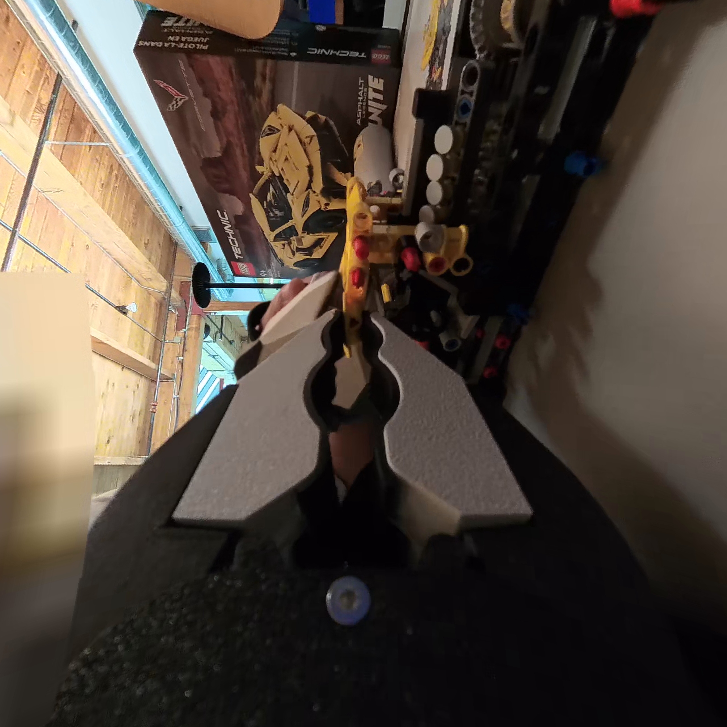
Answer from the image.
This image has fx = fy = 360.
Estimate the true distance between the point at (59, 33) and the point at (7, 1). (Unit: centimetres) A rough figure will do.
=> I'd say 105 cm.
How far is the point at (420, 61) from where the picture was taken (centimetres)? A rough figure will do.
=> Roughly 28 cm from the viewpoint.
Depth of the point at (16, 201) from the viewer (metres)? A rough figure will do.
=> Depth: 3.01 m.
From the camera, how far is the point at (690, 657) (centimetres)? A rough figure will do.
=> About 8 cm from the camera.
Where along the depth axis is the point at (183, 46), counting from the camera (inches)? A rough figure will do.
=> 13 in or so.
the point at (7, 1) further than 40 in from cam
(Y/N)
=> Y
